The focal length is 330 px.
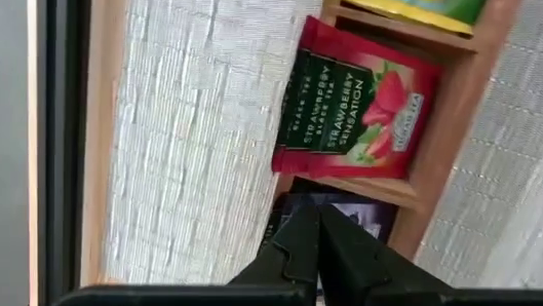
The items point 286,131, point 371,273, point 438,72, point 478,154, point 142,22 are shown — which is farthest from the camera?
point 142,22

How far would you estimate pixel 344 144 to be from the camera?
15.9cm

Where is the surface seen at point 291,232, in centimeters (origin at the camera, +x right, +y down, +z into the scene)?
(0.5, 1.9, 8.0)

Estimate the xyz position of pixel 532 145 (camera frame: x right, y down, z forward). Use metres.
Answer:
(0.154, -0.005, 0.185)

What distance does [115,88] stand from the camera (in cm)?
22.9

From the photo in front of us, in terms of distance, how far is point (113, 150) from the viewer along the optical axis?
24.1 cm

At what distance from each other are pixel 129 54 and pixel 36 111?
7.2cm

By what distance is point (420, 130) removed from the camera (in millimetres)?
180

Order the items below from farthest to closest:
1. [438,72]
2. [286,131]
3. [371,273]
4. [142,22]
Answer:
1. [142,22]
2. [438,72]
3. [286,131]
4. [371,273]

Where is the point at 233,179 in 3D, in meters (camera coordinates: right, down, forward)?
(-0.025, 0.018, 0.228)

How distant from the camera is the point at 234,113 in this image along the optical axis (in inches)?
8.55

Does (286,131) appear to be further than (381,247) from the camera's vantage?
Yes

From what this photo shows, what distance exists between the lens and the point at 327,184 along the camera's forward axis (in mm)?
163

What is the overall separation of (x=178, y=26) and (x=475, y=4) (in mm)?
164

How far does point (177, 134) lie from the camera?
0.750ft

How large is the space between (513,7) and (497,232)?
0.137 metres

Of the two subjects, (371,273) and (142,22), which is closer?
(371,273)

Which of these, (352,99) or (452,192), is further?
(452,192)

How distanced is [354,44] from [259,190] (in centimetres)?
11.9

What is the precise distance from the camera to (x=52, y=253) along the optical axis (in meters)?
0.261

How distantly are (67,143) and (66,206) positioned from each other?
4.9 cm

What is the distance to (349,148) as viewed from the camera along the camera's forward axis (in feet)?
0.531

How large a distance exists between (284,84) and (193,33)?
0.213 feet
